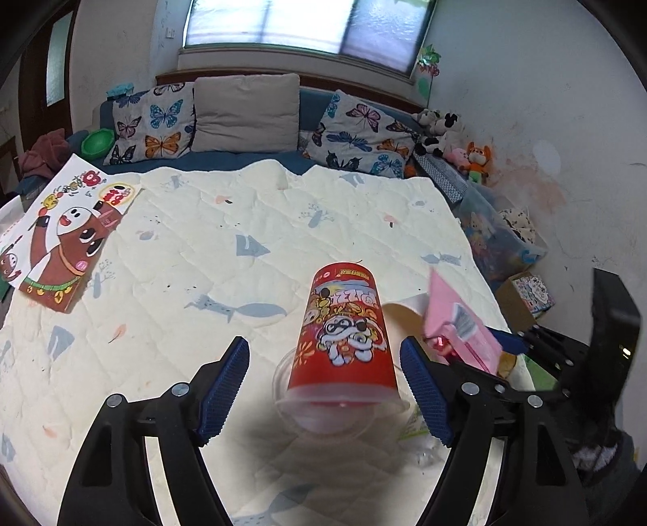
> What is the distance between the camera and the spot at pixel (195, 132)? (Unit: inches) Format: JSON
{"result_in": 43.6}
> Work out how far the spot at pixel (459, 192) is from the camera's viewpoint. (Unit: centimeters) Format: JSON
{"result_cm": 108.3}
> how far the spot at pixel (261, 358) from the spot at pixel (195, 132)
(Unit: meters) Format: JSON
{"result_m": 1.421}
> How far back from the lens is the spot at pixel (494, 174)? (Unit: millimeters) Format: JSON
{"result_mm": 1056}
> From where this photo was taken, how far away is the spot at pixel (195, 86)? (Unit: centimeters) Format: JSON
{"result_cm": 94.7}
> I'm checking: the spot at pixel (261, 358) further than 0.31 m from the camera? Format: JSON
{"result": false}
